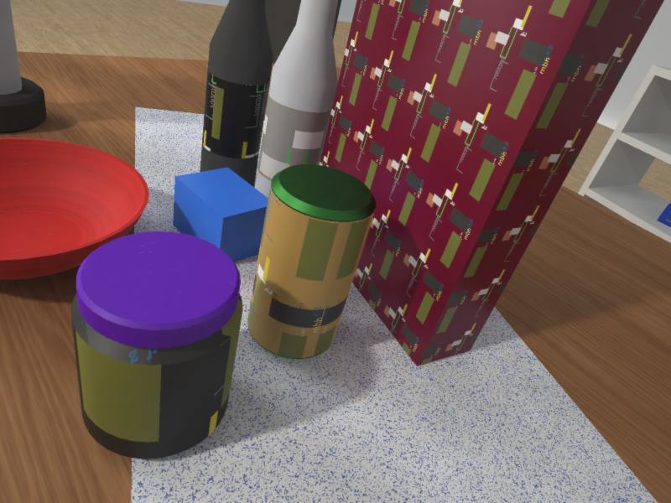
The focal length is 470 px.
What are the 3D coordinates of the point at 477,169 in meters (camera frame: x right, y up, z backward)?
(0.085, 0.049, -0.281)

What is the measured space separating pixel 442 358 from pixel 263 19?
1.097ft

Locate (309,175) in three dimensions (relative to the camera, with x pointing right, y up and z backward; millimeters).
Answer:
(-16, 47, -293)

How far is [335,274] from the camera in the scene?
288 mm

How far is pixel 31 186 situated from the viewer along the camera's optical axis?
40.0 centimetres

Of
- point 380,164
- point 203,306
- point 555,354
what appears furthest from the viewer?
point 555,354

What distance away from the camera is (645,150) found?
3.530ft

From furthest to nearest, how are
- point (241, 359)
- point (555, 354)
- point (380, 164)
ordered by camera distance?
point (555, 354) → point (380, 164) → point (241, 359)

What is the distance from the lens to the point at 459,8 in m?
0.281

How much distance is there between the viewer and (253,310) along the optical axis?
323 millimetres

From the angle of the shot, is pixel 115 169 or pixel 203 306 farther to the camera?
pixel 115 169

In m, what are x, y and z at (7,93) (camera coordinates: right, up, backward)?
(-0.343, 0.165, -0.490)

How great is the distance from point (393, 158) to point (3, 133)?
421 millimetres

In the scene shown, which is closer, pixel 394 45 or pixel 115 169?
pixel 394 45

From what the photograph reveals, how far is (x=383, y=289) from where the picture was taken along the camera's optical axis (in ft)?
1.236

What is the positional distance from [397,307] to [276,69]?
0.757 ft

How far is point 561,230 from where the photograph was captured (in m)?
0.618

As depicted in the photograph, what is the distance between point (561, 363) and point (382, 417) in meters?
0.182

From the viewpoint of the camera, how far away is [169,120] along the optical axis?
2.029 ft

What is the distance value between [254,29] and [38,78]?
39.3 cm

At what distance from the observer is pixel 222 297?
8.65 inches

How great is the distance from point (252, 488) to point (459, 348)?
0.190m

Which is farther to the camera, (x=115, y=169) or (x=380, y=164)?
(x=115, y=169)
